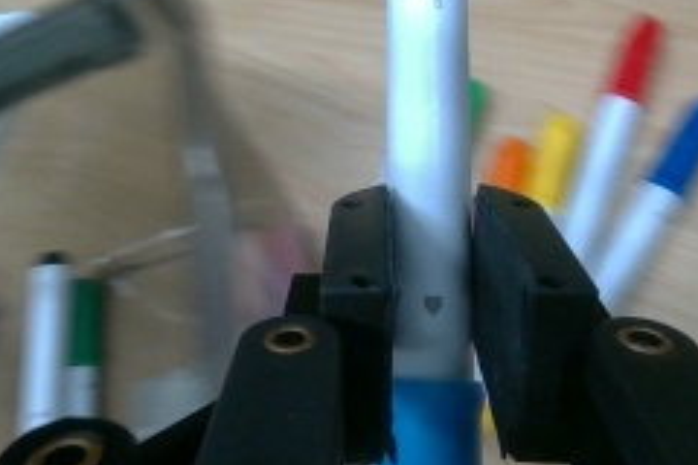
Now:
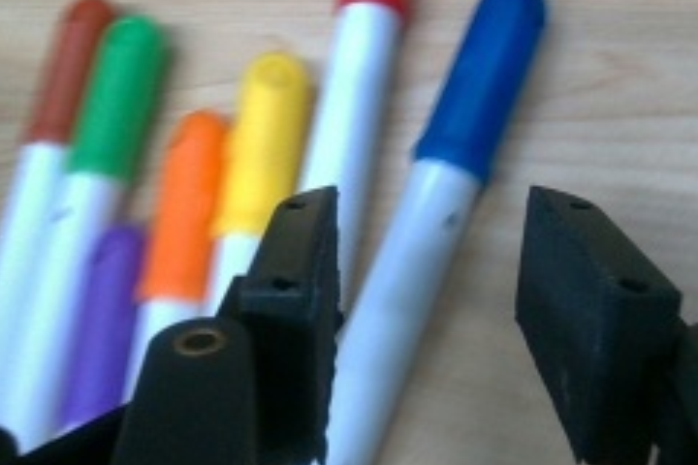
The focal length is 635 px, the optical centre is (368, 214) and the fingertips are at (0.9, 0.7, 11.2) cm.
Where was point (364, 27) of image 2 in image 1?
[618, 110]
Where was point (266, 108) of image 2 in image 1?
[558, 142]
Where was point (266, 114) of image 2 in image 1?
[559, 146]
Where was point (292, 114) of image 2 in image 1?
[571, 149]
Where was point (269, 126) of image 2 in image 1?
[558, 153]
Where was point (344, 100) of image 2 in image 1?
[602, 147]
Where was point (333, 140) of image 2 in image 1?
[593, 168]
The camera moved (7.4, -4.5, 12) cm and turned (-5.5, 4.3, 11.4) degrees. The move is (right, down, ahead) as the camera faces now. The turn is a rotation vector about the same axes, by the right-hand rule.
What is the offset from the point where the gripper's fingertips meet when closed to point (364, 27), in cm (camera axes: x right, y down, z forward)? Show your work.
In image 1: (618, 110)
Lens distortion: small
With the camera's turn undone = (618, 110) rotated by (5.5, -4.3, -11.4) degrees = (539, 7)
Shift in x = 539 − 364 = 175 px
Pixels from centre = 539 − 368 = 171 px
Depth = (focal length × move right − pixels from centre × move ahead) ÷ shift = (635 × 7.4 − 171 × 12) ÷ 175 = (4699 − 2052) ÷ 175 = 2647 ÷ 175 = 15.1 cm
Right of the camera = (x − centre x) × depth ÷ focal length = (364 − 368) × 15.1 ÷ 635 = -0.1 cm
Down from the camera = (y − centre y) × depth ÷ focal length = (27 − 214) × 15.1 ÷ 635 = -4.4 cm
Offset = (right, down, depth) − fingertips = (-0.1, -4.4, 15.1) − (0.9, 0.7, 11.2) = (-1.0, -5.1, 3.9) cm
Between the fingers? no
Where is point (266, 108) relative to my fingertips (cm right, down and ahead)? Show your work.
In image 1: (558, 142)
Lens distortion: small
With the camera's turn undone = (558, 142) rotated by (5.5, -4.3, -11.4) degrees = (486, 50)
Shift in x = 486 − 266 = 220 px
Pixels from centre = 486 − 368 = 118 px
Depth = (focal length × move right − pixels from centre × move ahead) ÷ shift = (635 × 7.4 − 118 × 12) ÷ 220 = (4699 − 1416) ÷ 220 = 3283 ÷ 220 = 14.9 cm
Right of the camera = (x − centre x) × depth ÷ focal length = (266 − 368) × 14.9 ÷ 635 = -2.4 cm
Down from the camera = (y − centre y) × depth ÷ focal length = (108 − 214) × 14.9 ÷ 635 = -2.5 cm
Offset = (right, down, depth) − fingertips = (-2.4, -2.5, 14.9) − (0.9, 0.7, 11.2) = (-3.3, -3.2, 3.7) cm
Between the fingers? no
